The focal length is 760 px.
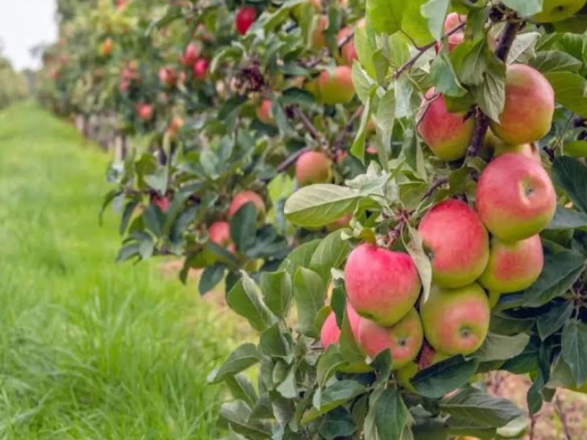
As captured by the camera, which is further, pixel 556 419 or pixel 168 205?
pixel 556 419

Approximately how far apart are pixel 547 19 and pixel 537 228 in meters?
0.17

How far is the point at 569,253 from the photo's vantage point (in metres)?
0.74

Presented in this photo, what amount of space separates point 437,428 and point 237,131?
90 centimetres

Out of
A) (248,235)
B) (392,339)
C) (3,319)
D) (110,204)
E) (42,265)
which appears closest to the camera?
(392,339)

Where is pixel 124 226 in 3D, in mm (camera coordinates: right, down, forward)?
(-347, 13, 1552)

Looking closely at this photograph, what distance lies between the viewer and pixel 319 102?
1.58 metres

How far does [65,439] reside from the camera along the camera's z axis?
4.54ft

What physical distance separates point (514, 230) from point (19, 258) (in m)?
2.51

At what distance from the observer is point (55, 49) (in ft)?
47.8

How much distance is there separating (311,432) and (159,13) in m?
2.67

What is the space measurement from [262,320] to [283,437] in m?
0.13

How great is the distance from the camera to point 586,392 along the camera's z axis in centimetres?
82

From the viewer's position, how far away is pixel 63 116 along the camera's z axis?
17.7 m

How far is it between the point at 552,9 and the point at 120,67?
430 centimetres

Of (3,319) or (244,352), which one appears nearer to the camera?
(244,352)

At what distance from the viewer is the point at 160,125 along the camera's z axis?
4114 mm

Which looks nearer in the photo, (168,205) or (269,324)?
(269,324)

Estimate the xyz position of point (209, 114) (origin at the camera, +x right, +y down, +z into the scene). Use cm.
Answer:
(-29, -37, 264)

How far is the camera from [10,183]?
16.5 feet

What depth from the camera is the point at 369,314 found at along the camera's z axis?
652 mm

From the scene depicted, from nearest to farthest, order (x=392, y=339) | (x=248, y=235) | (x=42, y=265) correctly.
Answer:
1. (x=392, y=339)
2. (x=248, y=235)
3. (x=42, y=265)

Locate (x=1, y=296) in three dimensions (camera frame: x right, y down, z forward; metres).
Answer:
(-0.80, 0.21, 2.07)
